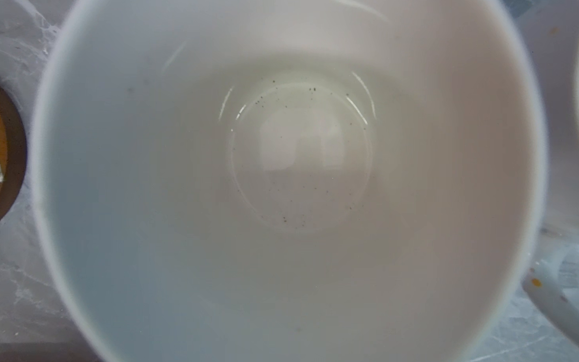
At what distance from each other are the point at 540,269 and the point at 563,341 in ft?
0.326

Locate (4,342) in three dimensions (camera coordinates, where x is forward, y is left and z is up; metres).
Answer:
(0.188, 0.178, -0.094)

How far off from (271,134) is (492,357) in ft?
0.616

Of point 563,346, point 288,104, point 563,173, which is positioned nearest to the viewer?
point 563,173

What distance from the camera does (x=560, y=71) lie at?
0.064m

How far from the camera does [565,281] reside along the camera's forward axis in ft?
0.532

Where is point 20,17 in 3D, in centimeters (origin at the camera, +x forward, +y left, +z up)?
(17.1, 17.3, 9.9)

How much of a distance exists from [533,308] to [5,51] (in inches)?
14.44

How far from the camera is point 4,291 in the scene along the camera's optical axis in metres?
0.185

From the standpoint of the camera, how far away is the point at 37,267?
0.183m

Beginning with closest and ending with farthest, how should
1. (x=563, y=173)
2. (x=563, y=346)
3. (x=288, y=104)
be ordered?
1. (x=563, y=173)
2. (x=288, y=104)
3. (x=563, y=346)

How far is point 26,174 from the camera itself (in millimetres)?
179

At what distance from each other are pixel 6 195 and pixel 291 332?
0.652 feet

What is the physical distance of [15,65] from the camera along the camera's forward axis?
174mm

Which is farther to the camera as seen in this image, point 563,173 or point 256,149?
point 256,149

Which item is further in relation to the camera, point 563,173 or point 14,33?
point 14,33

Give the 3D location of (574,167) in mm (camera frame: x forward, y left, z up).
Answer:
(66, -75, 3)

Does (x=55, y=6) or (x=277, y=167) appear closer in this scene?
(x=277, y=167)

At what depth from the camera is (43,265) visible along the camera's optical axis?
0.182 metres

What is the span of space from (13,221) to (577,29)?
0.282 meters

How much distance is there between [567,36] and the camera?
0.205ft

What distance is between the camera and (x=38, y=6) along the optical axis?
0.170m

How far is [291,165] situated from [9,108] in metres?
0.183
